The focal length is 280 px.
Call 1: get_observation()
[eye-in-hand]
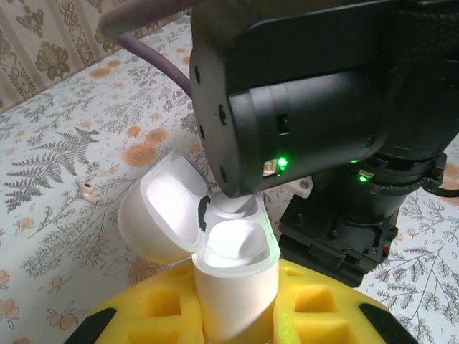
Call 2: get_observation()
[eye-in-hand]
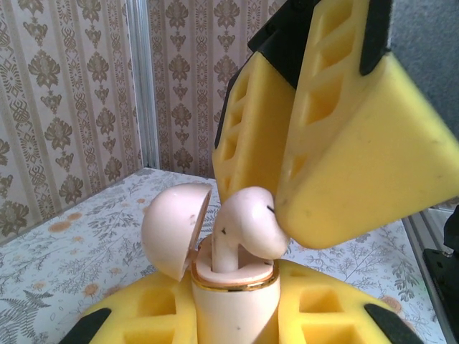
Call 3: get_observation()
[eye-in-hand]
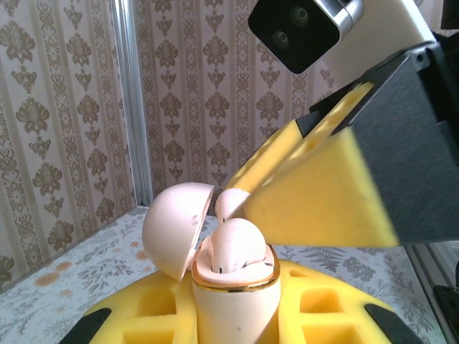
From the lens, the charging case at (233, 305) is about 0.07 meters away.
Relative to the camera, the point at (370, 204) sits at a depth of 0.07 meters.
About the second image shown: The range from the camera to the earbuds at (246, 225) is 0.06 meters.
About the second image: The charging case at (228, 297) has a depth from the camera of 0.06 meters.
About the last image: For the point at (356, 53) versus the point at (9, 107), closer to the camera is the point at (356, 53).
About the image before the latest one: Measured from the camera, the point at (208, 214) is 0.62 meters away.
